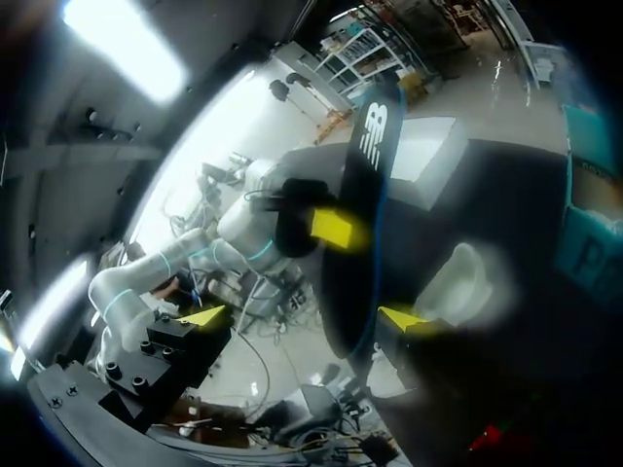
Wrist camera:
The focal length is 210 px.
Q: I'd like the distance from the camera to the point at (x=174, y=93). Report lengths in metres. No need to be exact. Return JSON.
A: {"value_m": 2.8}
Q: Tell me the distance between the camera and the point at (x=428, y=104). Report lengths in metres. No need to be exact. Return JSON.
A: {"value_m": 2.1}
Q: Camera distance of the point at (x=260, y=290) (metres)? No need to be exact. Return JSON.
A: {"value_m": 1.9}
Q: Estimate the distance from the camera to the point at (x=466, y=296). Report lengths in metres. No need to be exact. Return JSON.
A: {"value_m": 0.2}
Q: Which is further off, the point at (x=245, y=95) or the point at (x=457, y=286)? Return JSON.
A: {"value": "point at (x=245, y=95)"}
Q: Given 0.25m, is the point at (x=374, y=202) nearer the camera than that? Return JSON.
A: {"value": true}
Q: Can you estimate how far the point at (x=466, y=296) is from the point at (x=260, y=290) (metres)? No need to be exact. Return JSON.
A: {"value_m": 1.9}
